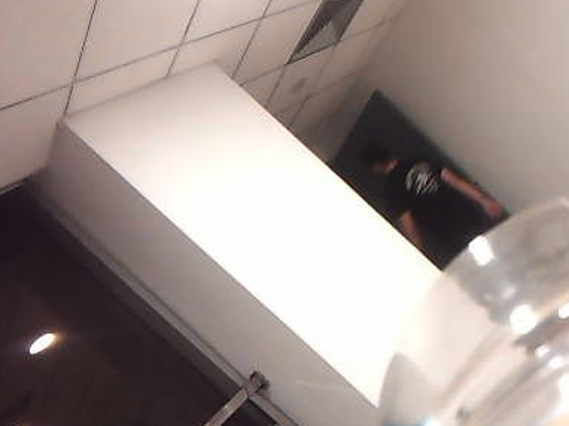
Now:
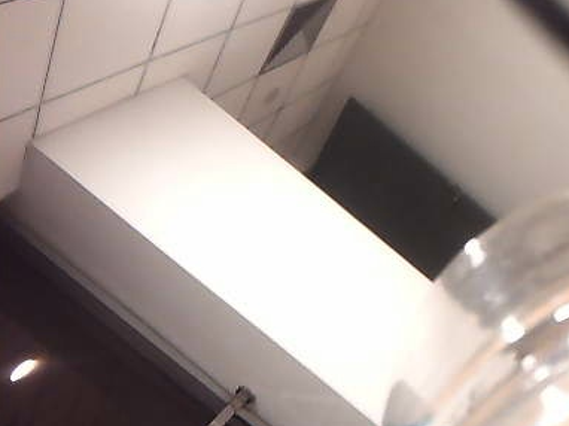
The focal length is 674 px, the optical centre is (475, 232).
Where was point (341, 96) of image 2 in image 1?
[367, 88]
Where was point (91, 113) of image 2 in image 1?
[122, 94]
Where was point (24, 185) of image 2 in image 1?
[52, 161]
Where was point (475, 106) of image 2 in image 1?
[500, 105]
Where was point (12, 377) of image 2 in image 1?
[31, 350]
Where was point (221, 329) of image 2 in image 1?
[238, 314]
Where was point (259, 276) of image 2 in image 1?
[279, 263]
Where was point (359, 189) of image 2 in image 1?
[380, 182]
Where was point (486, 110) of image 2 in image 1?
[510, 110]
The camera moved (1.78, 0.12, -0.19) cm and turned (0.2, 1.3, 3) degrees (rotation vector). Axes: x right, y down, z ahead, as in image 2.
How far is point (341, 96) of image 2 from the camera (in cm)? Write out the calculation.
Match in image 1: (367, 88)
Lens distortion: small
With the camera's turn undone = (367, 88) rotated by (-0.2, -1.3, -3) degrees = (344, 96)
Shift in x = 344 - 341 = 3 px, too small to triangulate
Estimated depth: about 458.4 cm
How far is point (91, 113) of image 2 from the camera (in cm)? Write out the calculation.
Match in image 1: (122, 94)
Lens distortion: small
With the camera's turn undone = (122, 94) rotated by (-0.2, -1.3, -3) degrees = (96, 114)
Shift in x = 96 - 91 = 5 px, too small to triangulate
Estimated depth: about 257.8 cm
